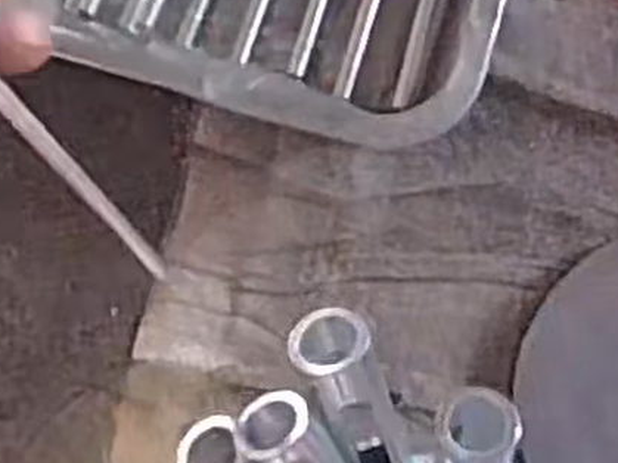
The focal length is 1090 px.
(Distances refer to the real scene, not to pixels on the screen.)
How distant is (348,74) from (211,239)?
8.0 cm

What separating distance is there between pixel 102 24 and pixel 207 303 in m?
0.108

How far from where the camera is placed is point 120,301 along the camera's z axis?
0.407 meters

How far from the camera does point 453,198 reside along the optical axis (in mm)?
415

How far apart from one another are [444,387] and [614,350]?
0.213 ft

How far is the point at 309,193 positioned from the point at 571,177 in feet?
0.339

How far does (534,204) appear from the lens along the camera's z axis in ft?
1.369

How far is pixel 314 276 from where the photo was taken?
40.7 centimetres

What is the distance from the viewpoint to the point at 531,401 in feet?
1.303

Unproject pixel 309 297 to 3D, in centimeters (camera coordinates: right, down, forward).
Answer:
(0.1, 2.5, 40.6)

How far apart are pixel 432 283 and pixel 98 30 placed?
0.502 ft

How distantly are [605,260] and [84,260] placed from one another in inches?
7.67

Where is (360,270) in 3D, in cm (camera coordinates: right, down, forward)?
(2.0, 1.5, 40.8)

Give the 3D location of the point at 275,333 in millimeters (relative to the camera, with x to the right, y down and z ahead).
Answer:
(-12, 38, 404)

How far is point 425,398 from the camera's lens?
15.74 inches

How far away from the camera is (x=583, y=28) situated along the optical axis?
1.431ft

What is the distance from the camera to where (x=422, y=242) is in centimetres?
41.2

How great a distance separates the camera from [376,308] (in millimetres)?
406
